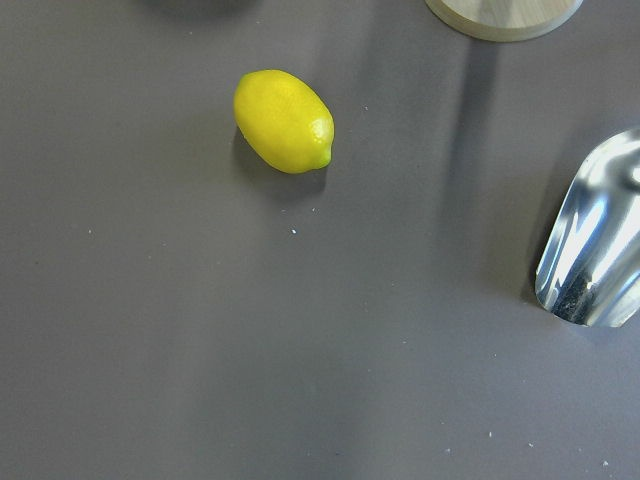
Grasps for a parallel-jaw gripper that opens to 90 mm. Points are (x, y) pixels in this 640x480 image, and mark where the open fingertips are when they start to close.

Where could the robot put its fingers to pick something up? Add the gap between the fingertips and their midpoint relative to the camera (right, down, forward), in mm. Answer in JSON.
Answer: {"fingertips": [[229, 143], [341, 108]], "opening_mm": 90, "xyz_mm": [-28, -87, 357]}

